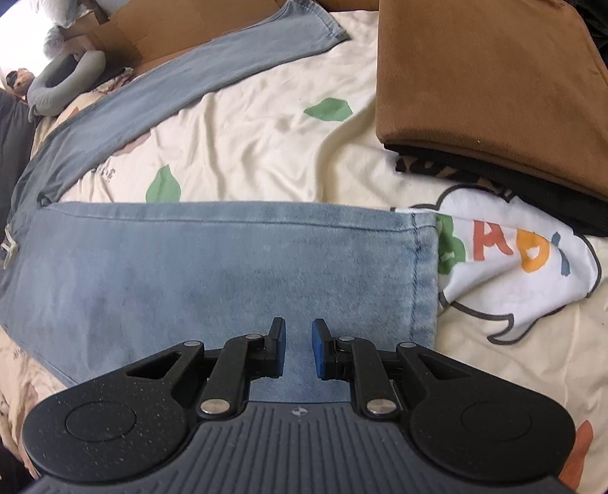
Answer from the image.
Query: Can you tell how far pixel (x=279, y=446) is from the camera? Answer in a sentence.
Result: Pixel (x=279, y=446) sits about 4.7 centimetres away.
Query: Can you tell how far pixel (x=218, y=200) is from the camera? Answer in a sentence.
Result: Pixel (x=218, y=200) sits about 26.2 centimetres away.
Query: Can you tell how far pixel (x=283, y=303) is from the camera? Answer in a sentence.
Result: Pixel (x=283, y=303) sits about 19.3 centimetres away.
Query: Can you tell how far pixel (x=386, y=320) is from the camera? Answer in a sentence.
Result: Pixel (x=386, y=320) sits about 17.1 centimetres away.
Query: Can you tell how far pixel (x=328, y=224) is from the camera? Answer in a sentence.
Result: Pixel (x=328, y=224) sits about 20.2 centimetres away.
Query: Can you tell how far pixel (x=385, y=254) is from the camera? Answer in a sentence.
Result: Pixel (x=385, y=254) sits about 18.3 centimetres away.
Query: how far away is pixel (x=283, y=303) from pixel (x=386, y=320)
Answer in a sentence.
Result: They're about 7.1 centimetres apart.
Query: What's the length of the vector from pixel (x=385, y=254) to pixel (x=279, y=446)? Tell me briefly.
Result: ~15.4 centimetres
